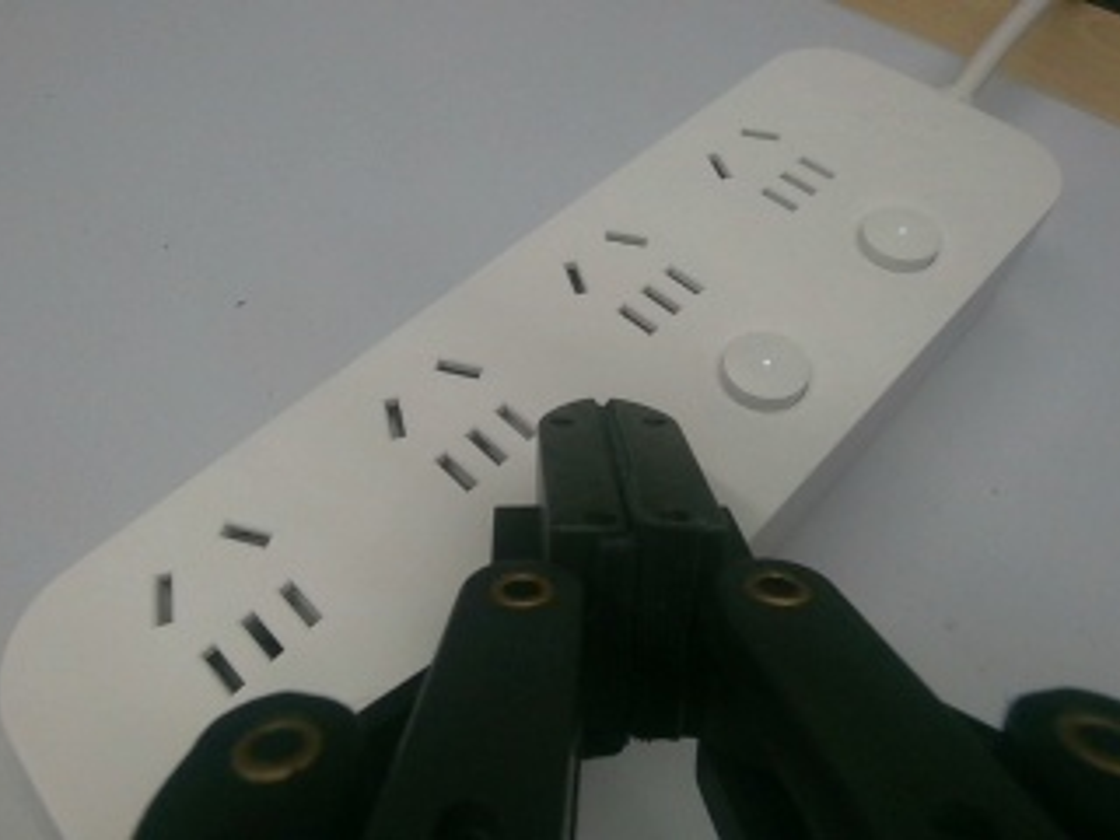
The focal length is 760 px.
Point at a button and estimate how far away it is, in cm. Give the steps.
Pixel: (761, 365)
Opposite edges: (722, 371), (810, 371)
Size in the image = 810 - 722 = 88 px
Actual size ≈ 1.4 cm
Distance from the camera = focal length · actual size / size in the image = 760 · 1.4 / 88 = 12.1 cm
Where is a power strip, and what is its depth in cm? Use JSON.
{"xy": [747, 288], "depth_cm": 13.5}
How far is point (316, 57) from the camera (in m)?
0.230
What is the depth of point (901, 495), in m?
0.151
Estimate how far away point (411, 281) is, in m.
0.181
